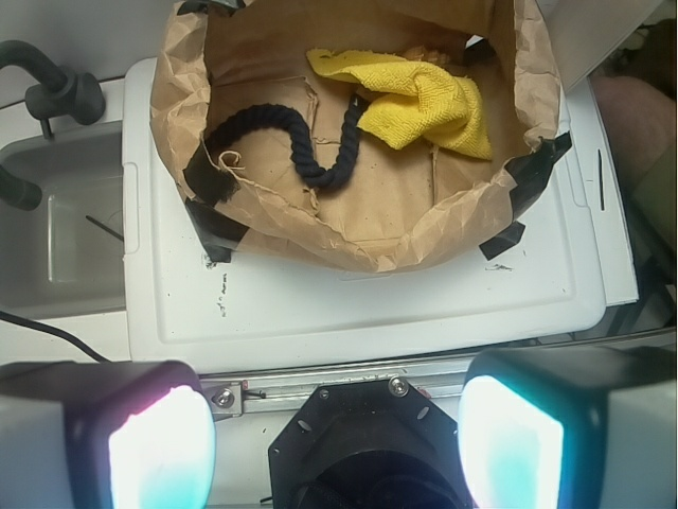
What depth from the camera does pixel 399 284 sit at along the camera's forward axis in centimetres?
29.5

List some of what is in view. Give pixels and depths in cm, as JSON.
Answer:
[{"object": "dark faucet", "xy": [59, 97], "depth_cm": 32.0}, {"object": "grey sink basin", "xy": [64, 244], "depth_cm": 39.5}]

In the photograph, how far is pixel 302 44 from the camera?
0.30 metres

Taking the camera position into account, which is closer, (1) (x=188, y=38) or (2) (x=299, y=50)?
(1) (x=188, y=38)

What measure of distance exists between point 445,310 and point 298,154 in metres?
0.18

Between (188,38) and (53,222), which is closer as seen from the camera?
(188,38)

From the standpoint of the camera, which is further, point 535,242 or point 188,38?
point 535,242

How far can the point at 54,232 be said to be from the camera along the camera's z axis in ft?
1.30

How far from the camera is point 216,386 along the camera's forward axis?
292 mm

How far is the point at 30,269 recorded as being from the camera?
383 millimetres

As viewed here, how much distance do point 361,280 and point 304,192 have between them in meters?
0.09

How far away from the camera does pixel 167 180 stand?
1.046ft

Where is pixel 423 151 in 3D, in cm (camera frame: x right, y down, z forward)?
(8.7, -9.3, 29.8)

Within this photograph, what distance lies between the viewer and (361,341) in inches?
11.39

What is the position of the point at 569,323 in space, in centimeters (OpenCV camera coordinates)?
(21.3, 5.5, 28.9)

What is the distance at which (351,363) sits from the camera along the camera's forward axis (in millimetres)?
292

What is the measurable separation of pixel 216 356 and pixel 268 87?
9.59 inches

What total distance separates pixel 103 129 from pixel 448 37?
35.2cm
